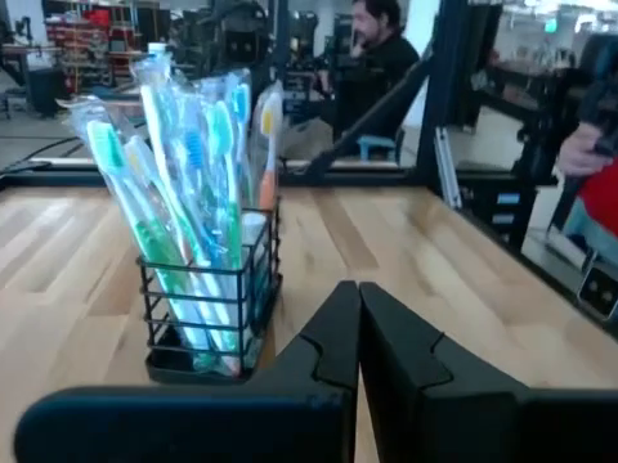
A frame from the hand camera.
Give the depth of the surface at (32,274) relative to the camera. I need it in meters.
The camera is 0.392 meters from the surface at (32,274).
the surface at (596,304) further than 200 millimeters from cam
Yep.
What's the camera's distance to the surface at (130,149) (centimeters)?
I'd say 25.3 centimeters.
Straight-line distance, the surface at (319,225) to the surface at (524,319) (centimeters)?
About 27.0 centimeters.
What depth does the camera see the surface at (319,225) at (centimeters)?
Close to 55.3 centimeters.
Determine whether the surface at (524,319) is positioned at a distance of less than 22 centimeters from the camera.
Nope.
